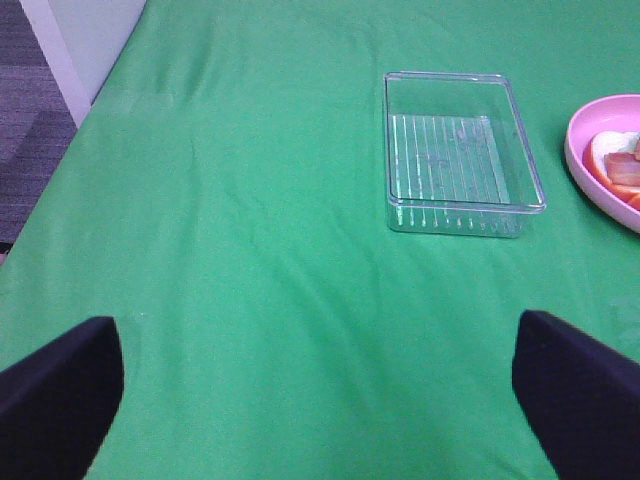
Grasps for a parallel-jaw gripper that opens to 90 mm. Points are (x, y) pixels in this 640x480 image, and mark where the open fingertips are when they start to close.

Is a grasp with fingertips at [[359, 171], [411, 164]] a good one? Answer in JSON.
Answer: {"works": true}

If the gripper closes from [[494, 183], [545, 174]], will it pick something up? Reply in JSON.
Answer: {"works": false, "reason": "off_balance"}

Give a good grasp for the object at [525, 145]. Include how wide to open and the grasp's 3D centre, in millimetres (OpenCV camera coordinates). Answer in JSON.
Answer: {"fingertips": [[482, 136], [532, 137]], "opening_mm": 50, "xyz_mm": [196, -84, 514]}

